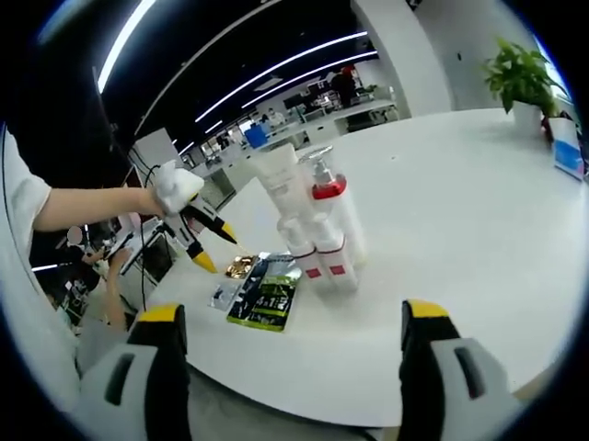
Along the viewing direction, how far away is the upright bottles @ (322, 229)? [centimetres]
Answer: Roughly 18.6 centimetres from the viewpoint.
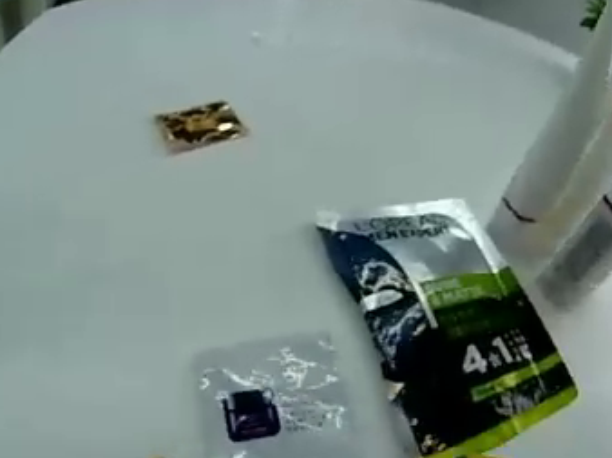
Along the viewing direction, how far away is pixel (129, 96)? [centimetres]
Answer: Roughly 32.6 centimetres from the viewpoint.
